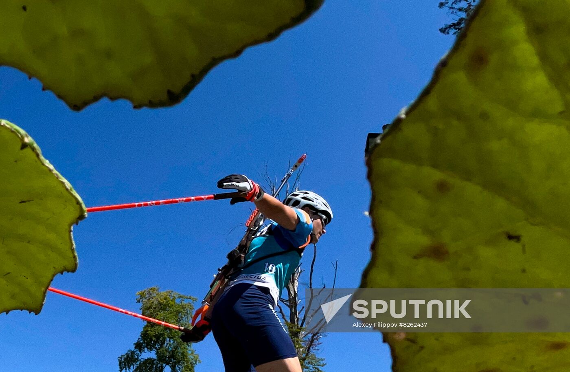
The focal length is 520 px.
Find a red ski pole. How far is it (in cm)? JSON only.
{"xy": [167, 201], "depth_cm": 230.7}
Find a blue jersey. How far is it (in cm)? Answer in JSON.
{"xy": [275, 263], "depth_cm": 225.4}
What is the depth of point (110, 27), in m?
0.793
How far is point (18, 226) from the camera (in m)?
0.897
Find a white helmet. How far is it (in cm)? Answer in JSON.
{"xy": [309, 202], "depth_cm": 277.2}
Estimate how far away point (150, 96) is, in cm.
79.7
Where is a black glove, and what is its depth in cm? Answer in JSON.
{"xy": [242, 187], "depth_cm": 219.4}
